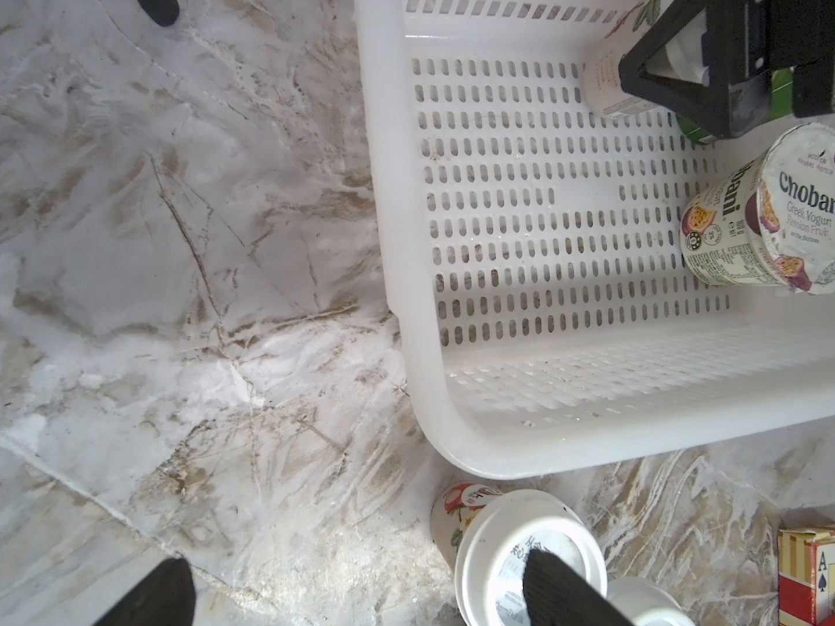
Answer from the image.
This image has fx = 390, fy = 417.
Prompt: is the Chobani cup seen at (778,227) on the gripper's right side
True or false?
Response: true

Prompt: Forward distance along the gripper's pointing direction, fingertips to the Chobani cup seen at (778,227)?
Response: approximately 16.5 centimetres

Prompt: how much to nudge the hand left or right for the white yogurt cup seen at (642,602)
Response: 13.6 centimetres to the right

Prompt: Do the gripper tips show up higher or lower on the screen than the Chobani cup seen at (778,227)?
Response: lower

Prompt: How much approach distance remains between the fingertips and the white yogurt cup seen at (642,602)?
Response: approximately 5.4 centimetres

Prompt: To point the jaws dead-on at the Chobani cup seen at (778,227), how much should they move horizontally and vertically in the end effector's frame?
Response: 23.7 centimetres to the right, 4.7 centimetres up

